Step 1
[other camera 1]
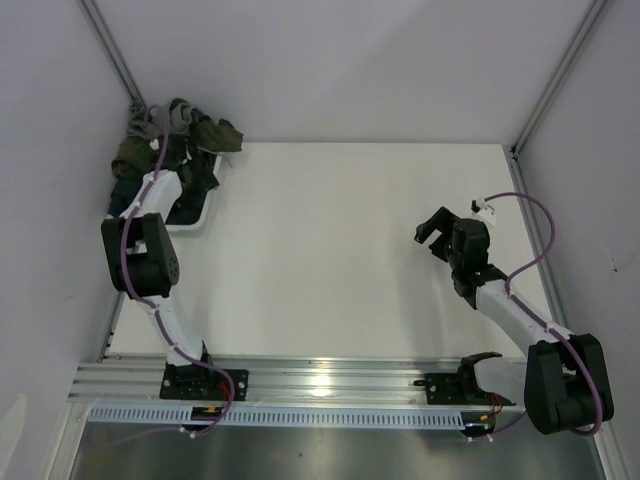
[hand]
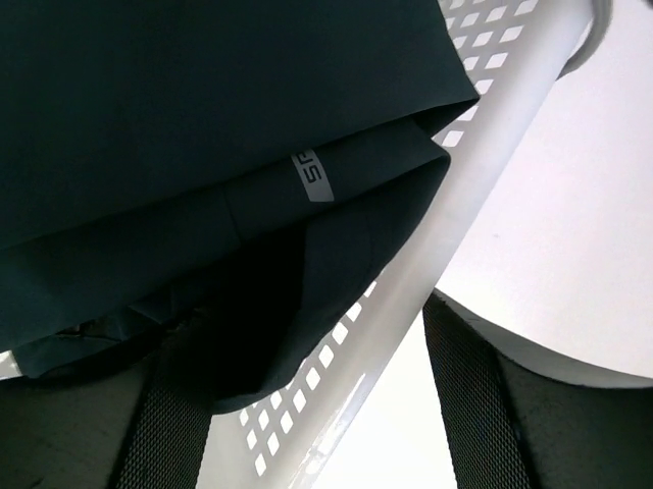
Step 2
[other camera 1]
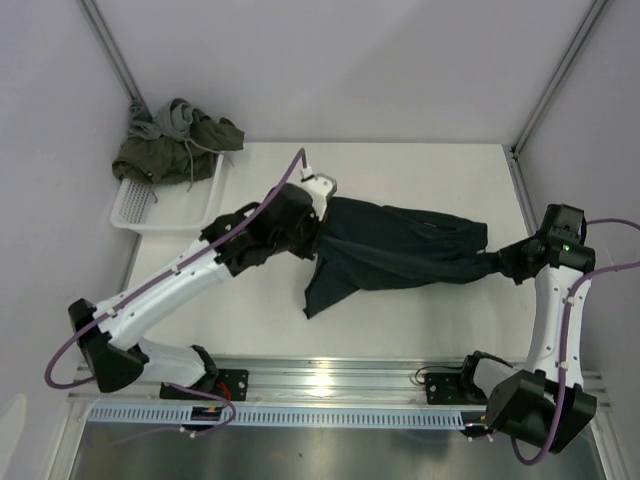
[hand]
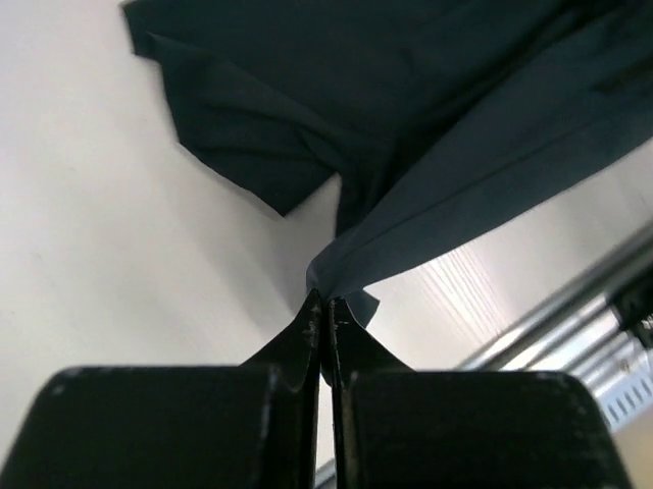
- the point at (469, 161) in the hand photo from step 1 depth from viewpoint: 14.4 centimetres.
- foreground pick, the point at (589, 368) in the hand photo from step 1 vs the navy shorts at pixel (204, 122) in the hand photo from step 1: The point at (589, 368) in the hand photo from step 1.
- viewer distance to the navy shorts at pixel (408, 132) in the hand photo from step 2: 38.9 centimetres.
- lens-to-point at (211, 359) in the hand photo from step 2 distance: 38.2 centimetres.
